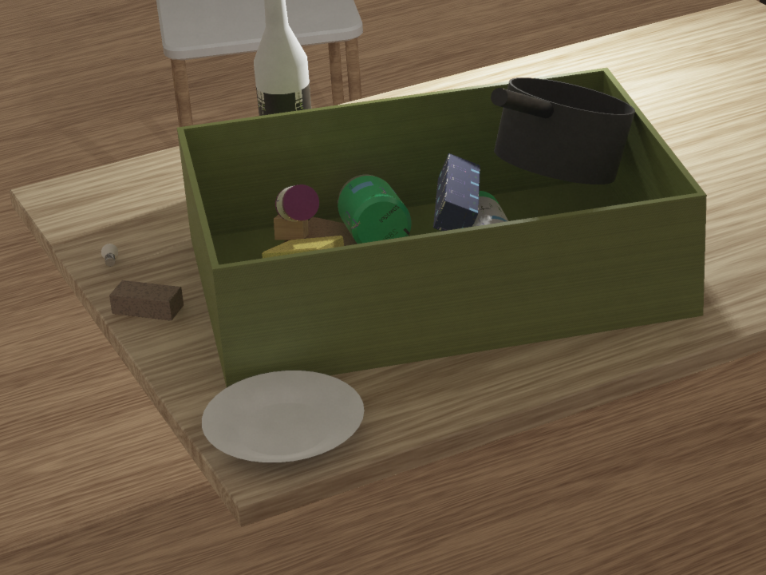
In this picture, how far from the camera is the plate at (x=282, y=416)?
Answer:
~2.20 metres
In this picture, how far from the camera is the pot at (x=562, y=130)?
Answer:
~2.40 metres
In this picture, how far from the camera is the bottle at (x=297, y=203)?
Answer:
~2.41 metres
In this picture, how far from the camera is the surface at (x=746, y=539)?
Answer:
~3.22 metres
In this picture, how far from the camera is the surface at (x=535, y=235)?
Answer:
~2.24 metres
In this picture, how far from the camera is the surface at (x=473, y=172)?
Answer:
~2.47 metres
Along the viewing direction, how far away is the block at (x=290, y=229)?
Answer:
~2.51 metres
